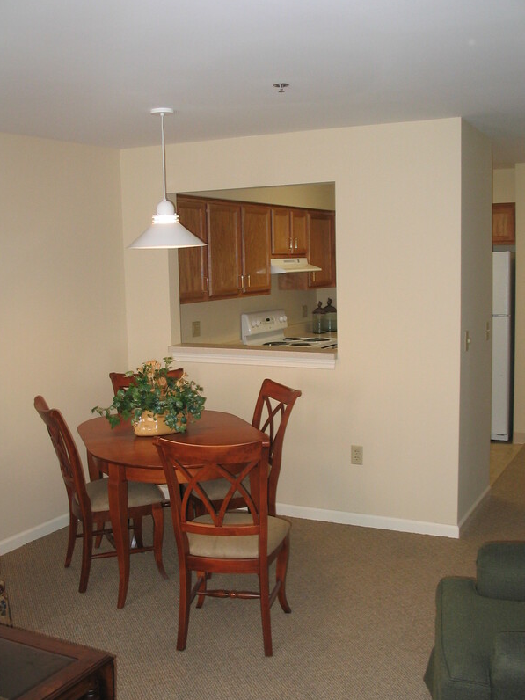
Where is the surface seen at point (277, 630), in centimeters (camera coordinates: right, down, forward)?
(7, 127, 337)

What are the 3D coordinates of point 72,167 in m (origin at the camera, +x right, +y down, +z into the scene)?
(-1.20, -1.15, 4.74)

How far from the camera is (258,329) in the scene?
669 cm

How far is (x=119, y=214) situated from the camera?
518 cm

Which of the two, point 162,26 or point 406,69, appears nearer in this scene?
point 162,26

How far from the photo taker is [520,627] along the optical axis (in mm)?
2449

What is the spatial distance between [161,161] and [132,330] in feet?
3.87

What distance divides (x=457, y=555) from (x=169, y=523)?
1.83 meters

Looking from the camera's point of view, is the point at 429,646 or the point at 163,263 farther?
the point at 163,263

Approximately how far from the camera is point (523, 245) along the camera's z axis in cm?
642

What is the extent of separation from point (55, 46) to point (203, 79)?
0.69 meters

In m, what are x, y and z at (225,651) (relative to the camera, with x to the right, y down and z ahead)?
(-0.16, 1.30, 3.22)

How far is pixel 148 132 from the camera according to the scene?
4.36m

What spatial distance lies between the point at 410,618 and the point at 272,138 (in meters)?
2.89

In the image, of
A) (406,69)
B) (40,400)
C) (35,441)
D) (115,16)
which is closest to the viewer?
(115,16)

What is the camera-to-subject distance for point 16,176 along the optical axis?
4.33 meters

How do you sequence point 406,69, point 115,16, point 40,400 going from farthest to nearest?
1. point 40,400
2. point 406,69
3. point 115,16

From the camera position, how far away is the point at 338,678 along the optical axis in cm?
299

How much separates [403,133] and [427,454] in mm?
1878

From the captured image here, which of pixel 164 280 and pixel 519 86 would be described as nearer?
pixel 519 86

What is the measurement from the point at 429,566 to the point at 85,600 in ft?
5.93

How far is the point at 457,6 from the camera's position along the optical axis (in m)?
2.23

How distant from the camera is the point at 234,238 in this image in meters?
5.82
